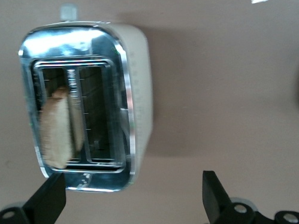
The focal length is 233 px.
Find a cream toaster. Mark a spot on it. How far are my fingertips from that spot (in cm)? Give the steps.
Where the fingertips would meet: at (135, 177), depth ≈ 16.4 cm
Cream toaster: at (139, 93), depth ≈ 34.5 cm
Forward = object depth - fingertip depth = 34.5 - 16.4 = 18.1 cm
Right of the fingertips ≈ -0.5 cm
Down from the fingertips ≈ -5.6 cm
Total distance = √(forward² + right² + down²) = √(18.1² + (-0.5)² + (-5.6)²) = 19.0 cm
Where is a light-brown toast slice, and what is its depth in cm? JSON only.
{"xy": [57, 132], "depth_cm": 28.8}
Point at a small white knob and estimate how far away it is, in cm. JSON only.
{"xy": [69, 11], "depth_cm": 46.6}
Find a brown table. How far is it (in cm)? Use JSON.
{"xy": [226, 63], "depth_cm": 45.0}
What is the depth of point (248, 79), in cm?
45.1
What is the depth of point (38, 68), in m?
0.307
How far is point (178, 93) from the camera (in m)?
0.479
